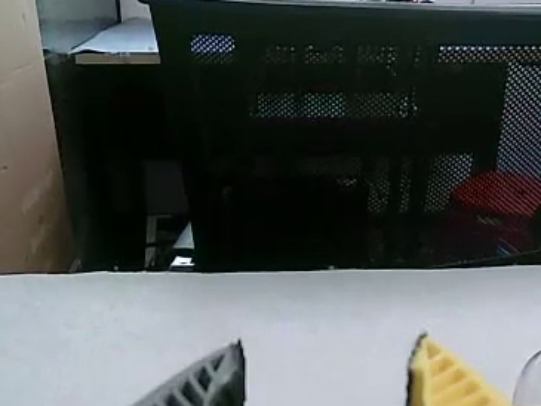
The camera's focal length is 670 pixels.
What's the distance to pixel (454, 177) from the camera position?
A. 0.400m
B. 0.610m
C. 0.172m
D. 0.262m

B

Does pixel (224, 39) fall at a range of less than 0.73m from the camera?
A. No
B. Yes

B

